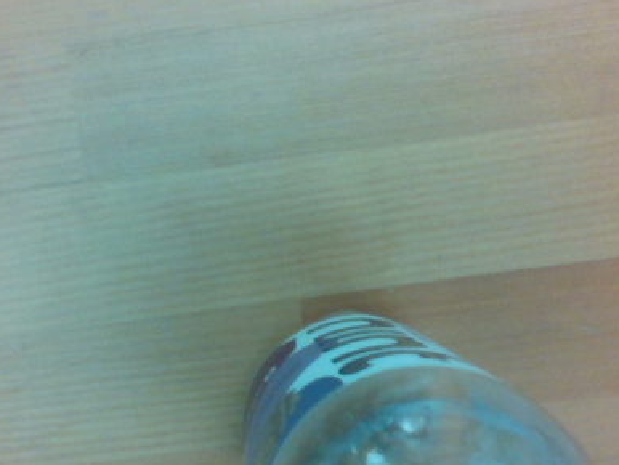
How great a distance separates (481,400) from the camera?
0.181 meters

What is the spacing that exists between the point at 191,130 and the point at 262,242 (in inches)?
1.64

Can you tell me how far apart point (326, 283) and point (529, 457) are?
14.7 cm

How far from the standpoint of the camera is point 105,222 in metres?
0.300

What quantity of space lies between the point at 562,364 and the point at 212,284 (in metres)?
0.114

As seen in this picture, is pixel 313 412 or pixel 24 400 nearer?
pixel 313 412

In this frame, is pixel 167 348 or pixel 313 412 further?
pixel 167 348

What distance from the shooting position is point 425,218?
31.2cm

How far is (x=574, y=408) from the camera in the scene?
0.318 m

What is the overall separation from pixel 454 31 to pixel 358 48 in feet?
0.101

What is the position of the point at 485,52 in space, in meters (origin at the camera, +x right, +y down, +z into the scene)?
(0.055, -0.057, 0.313)

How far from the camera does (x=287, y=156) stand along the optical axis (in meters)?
0.306

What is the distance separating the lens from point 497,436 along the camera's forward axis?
0.555 ft

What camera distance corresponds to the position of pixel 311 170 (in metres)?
0.307

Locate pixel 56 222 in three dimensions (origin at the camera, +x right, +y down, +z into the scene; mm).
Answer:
(-78, -3, 298)

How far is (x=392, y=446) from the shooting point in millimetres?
169

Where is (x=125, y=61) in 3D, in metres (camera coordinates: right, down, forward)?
(-0.057, -0.053, 0.300)

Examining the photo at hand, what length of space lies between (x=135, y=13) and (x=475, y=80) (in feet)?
0.356

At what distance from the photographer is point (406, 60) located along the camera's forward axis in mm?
310

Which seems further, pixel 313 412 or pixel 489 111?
pixel 489 111

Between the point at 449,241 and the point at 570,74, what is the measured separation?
2.55 inches
